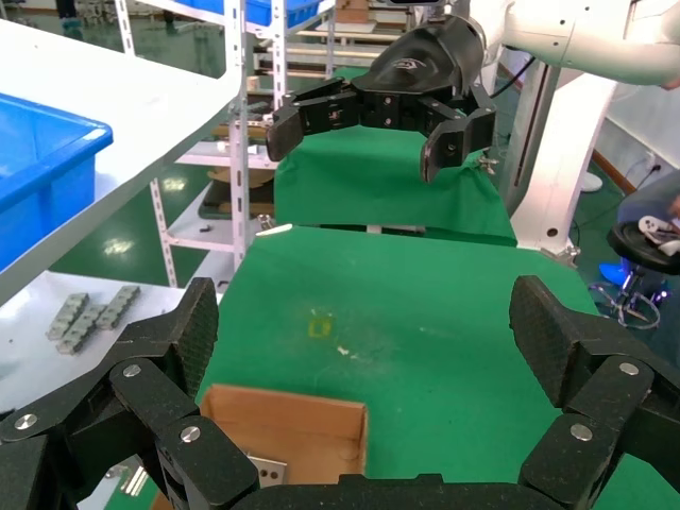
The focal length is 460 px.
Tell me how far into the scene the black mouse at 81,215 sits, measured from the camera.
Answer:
The camera can't see the black mouse from here.
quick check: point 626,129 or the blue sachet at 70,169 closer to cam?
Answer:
This image doesn't seem to have a blue sachet in it.
